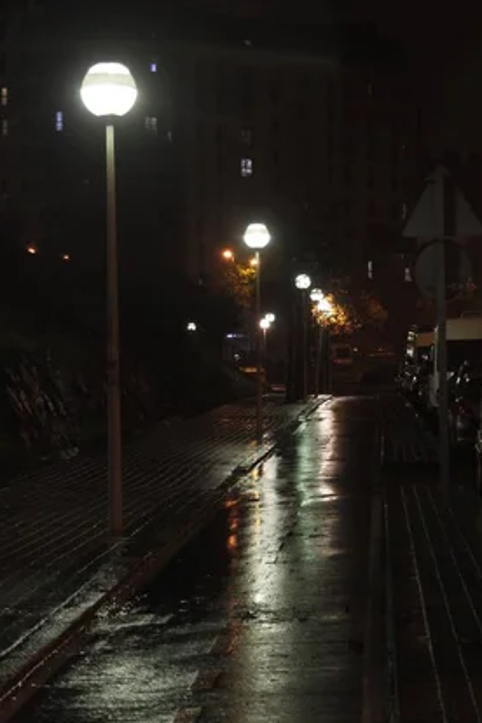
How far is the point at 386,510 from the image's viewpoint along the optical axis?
18251 millimetres

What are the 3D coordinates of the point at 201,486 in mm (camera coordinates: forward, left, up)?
(21640, 565, -1796)

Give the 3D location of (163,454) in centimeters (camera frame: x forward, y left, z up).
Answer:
(2788, 144, -173)

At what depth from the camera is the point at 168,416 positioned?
39.6 meters

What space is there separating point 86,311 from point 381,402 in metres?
16.6

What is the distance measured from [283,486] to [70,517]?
520 centimetres

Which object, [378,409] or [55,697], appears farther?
[378,409]

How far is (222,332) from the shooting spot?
211 feet

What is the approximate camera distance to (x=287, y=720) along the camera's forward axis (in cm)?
797

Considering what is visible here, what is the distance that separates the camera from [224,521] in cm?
1771

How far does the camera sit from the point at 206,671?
30.6 feet

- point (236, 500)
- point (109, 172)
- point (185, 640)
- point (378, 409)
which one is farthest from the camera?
point (378, 409)

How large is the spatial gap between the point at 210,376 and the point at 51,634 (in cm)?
4052

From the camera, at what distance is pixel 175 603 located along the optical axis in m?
12.0

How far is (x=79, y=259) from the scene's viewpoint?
55.9 m

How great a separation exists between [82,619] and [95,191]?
6251 centimetres

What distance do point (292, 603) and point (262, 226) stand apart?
60.2 ft

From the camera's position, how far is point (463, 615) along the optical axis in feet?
36.0

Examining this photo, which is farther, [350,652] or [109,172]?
[109,172]

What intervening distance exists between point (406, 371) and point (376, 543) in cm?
4421

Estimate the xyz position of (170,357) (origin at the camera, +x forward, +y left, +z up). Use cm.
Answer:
(4426, 207, 13)

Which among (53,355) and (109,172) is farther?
(53,355)

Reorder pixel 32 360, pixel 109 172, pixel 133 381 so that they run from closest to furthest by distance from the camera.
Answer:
pixel 109 172
pixel 32 360
pixel 133 381
